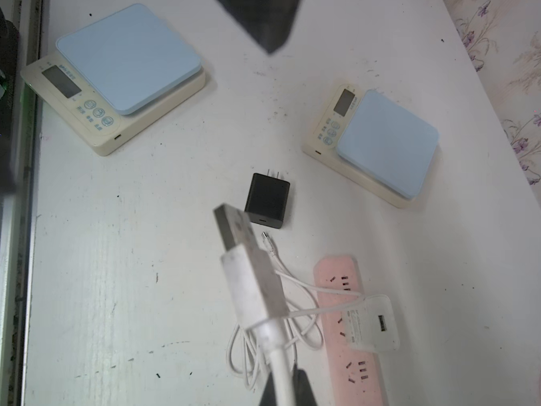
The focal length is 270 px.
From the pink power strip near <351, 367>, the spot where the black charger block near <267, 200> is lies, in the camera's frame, 8.9 cm left, 16.5 cm up and 3.9 cm forward.
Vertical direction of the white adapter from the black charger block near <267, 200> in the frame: down
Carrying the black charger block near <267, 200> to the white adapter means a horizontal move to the right in the frame.
